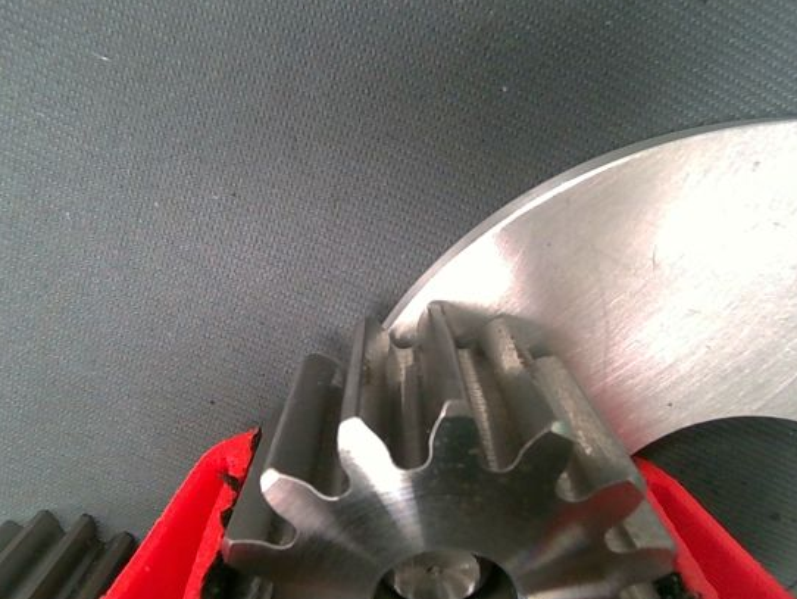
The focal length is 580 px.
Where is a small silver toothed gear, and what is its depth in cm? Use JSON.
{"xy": [441, 509], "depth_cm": 6.2}
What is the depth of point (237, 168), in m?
0.086
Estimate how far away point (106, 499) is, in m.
0.111
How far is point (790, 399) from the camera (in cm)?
9.0
